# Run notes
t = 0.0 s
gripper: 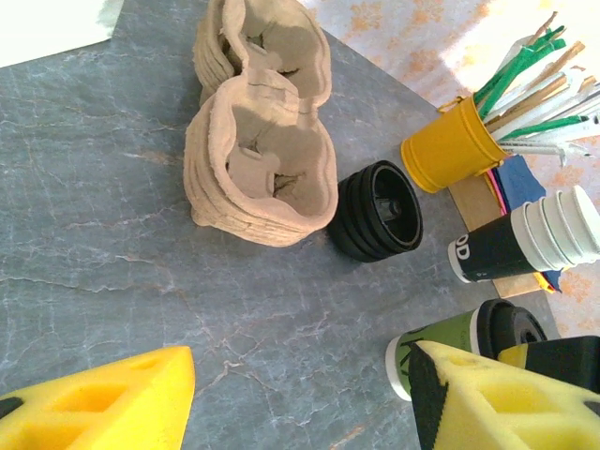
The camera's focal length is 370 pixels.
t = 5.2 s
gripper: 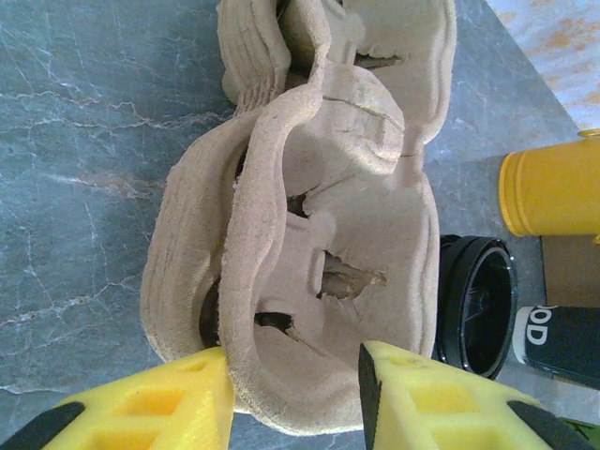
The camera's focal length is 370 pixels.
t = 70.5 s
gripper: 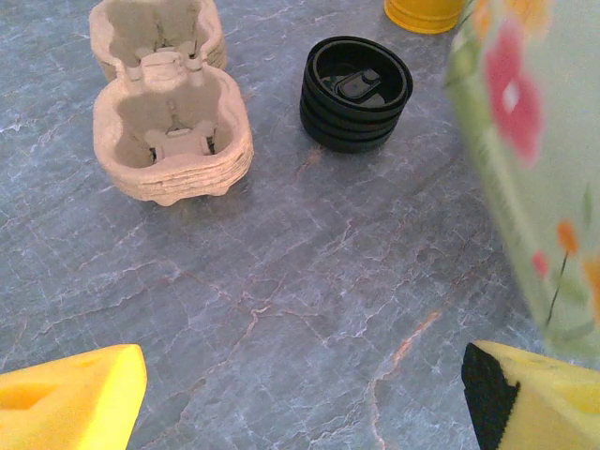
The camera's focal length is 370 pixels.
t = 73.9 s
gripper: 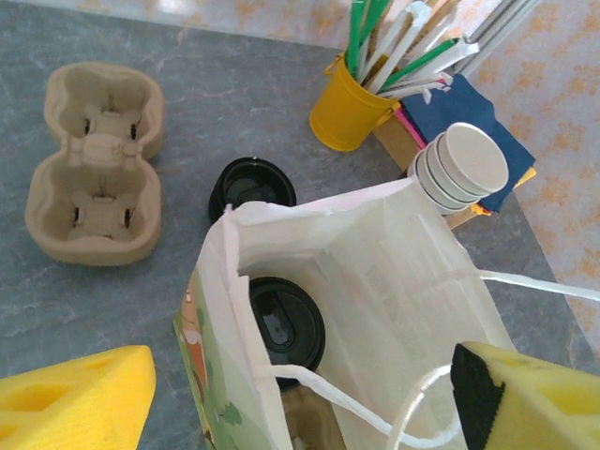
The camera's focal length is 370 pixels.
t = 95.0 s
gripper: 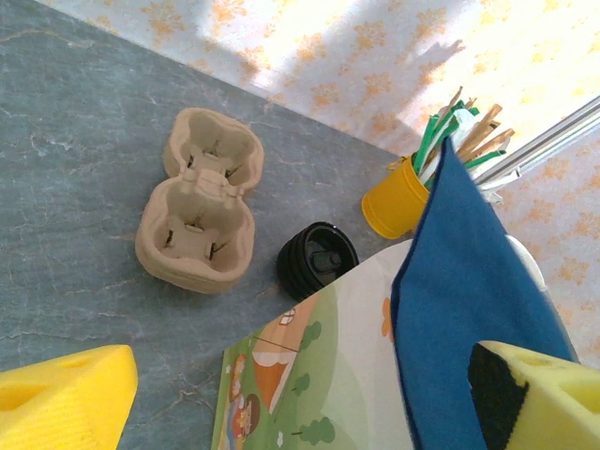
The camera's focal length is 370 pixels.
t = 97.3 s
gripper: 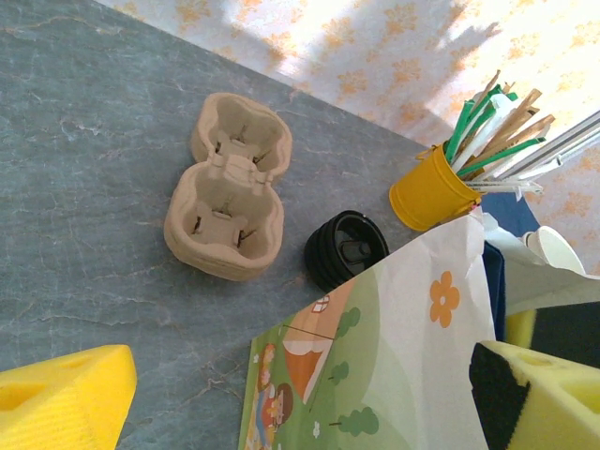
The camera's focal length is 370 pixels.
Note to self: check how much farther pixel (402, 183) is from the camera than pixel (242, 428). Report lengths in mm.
Pixel (402, 183) sits 262 millimeters further back.
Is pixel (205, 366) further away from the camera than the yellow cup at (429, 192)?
no
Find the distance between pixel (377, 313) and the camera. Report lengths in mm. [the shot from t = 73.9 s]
Maybe 259 millimeters.
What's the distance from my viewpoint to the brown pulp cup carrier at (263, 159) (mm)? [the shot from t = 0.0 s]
Depth: 295 millimeters.
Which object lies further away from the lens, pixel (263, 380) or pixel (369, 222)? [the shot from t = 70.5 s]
Pixel (369, 222) is further away.
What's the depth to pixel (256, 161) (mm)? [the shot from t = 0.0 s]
290 millimeters from the camera.
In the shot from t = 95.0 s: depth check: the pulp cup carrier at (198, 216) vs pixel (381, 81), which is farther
It's pixel (381, 81).
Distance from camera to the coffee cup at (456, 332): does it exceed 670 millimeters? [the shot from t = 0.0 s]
no
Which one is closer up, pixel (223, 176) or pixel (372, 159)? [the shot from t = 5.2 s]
Pixel (223, 176), by the look of it.
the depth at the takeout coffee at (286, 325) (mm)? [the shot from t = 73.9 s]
It's about 296 millimeters away.
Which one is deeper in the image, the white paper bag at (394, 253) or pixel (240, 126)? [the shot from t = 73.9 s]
Pixel (240, 126) is further away.
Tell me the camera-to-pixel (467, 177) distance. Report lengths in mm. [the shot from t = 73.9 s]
I'd estimate 382 millimeters.
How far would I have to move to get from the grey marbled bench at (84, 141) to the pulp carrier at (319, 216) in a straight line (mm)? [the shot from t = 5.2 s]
I'd say 101 millimeters.
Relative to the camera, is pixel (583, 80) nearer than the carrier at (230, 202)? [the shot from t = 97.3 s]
no
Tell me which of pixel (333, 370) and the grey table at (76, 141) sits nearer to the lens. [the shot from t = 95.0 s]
Pixel (333, 370), I think.
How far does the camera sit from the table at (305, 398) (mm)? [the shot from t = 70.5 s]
Roughly 240 millimeters.
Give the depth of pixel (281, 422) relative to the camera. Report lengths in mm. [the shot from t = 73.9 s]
I'd say 135 millimeters.
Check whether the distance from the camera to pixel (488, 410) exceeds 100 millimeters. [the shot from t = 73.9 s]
no
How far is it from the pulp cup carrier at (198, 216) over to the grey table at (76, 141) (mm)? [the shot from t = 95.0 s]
Straight line: 161 millimeters.
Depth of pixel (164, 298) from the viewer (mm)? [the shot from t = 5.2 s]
Close to 95 millimeters.
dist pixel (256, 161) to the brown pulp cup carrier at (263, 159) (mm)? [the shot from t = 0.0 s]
Approximately 8 millimeters.
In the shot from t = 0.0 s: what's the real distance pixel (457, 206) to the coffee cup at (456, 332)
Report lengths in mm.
I'd say 339 millimeters.
